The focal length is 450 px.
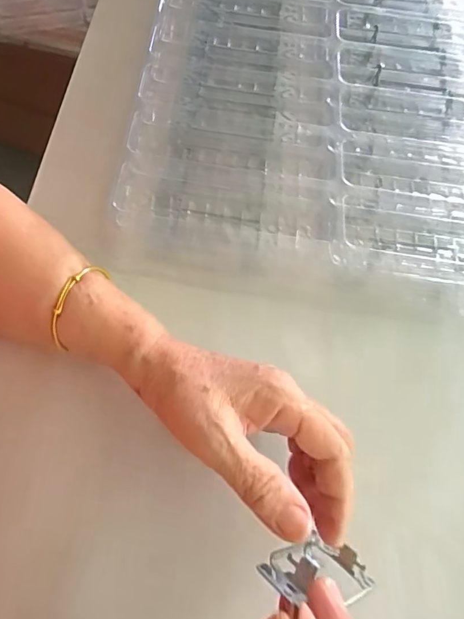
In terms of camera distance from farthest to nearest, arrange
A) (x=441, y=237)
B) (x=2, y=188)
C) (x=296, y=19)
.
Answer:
(x=296, y=19) → (x=441, y=237) → (x=2, y=188)

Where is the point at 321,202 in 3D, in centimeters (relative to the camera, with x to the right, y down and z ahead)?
(6.8, -8.9, 36.2)

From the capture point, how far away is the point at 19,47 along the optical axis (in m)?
0.731

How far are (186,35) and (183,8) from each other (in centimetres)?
3.6

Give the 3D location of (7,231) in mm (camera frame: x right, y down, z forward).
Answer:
(-168, -59, 313)

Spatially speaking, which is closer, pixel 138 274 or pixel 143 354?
pixel 143 354

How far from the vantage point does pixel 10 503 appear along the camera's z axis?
0.338 meters

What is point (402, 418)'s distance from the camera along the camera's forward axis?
39.6cm

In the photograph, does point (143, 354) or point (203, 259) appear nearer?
point (143, 354)

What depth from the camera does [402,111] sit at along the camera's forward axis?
1.312 feet

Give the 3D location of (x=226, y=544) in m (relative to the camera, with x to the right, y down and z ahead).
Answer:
(-0.009, 0.152, 0.353)

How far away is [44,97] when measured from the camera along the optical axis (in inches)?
34.34

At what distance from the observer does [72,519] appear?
0.347 m

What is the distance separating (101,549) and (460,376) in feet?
0.970

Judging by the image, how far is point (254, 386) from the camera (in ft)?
0.938

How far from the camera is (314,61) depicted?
41.0 cm

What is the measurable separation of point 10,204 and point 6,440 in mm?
181

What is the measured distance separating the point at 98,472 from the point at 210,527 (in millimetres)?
89

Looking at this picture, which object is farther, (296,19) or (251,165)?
(296,19)

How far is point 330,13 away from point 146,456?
1.411 feet

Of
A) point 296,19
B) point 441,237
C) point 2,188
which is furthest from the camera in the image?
point 296,19

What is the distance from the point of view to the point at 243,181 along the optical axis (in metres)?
0.372
